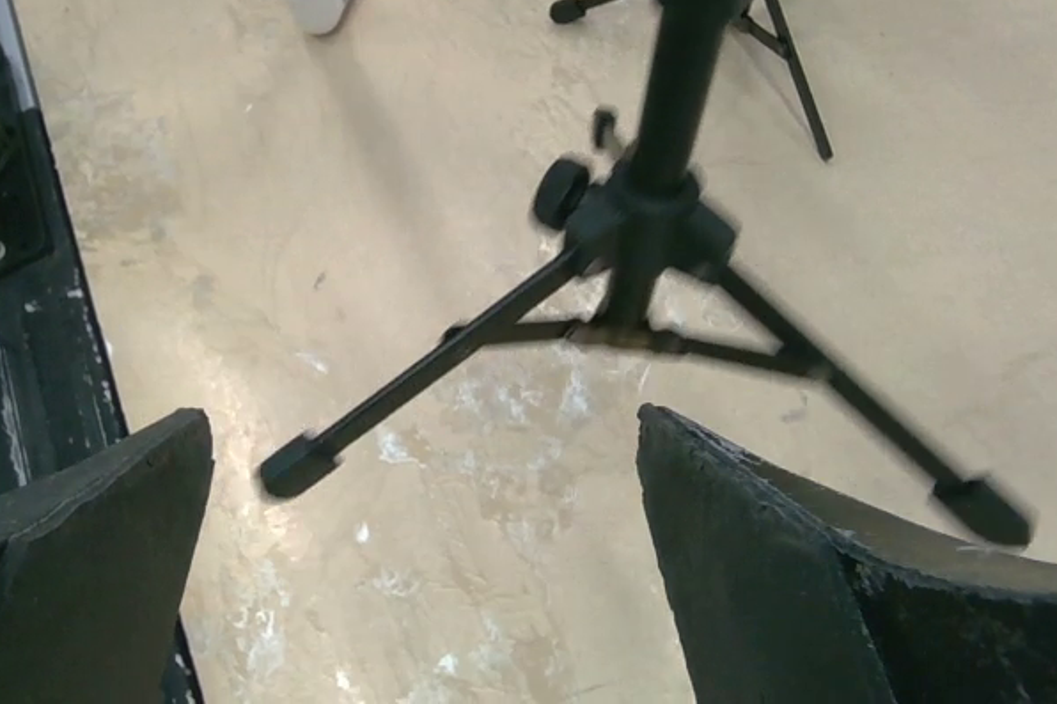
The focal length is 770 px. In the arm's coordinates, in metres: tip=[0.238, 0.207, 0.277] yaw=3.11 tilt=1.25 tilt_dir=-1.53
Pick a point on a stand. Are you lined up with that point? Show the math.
Stand: at (575, 4)
Where the gripper would land if lowered vertically: (529, 555)
Error right in the image: about 0.049 m
Error up in the image: about 0.330 m
Image right, in the arm's axes = (cos(yaw), sin(yaw)) = (cos(3.11), sin(3.11)) = (-1.000, 0.032)
Image up, in the arm's axes = (-sin(yaw), cos(yaw)) = (-0.032, -1.000)
Move = error right * image right + error up * image up = 0.049 * (-1.000, 0.032) + 0.330 * (-0.032, -1.000) = (-0.060, -0.328) m
Target = tip + move = (0.238, 0.207) + (-0.060, -0.328) = (0.178, -0.121) m
Distance to move = sqrt((-0.060)^2 + (-0.328)^2) = 0.333 m
Lined up (within 0.02 m)? 0.333 >= 0.02, so no
